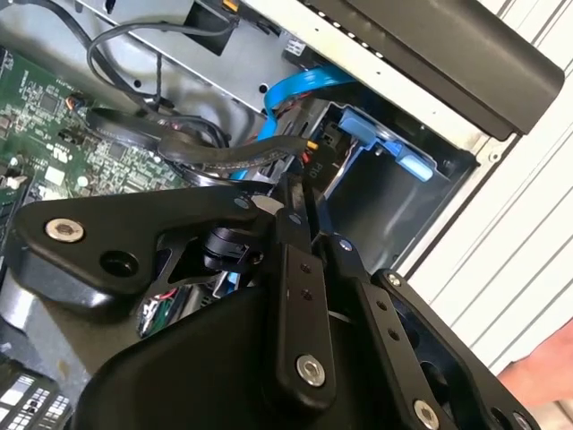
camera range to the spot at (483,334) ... 0.386 meters
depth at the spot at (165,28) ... 0.188 meters
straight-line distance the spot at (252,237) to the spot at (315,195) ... 0.055 meters
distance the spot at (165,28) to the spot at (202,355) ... 0.181 meters
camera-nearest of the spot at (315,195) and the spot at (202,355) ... the spot at (202,355)
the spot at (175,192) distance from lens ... 0.103 meters
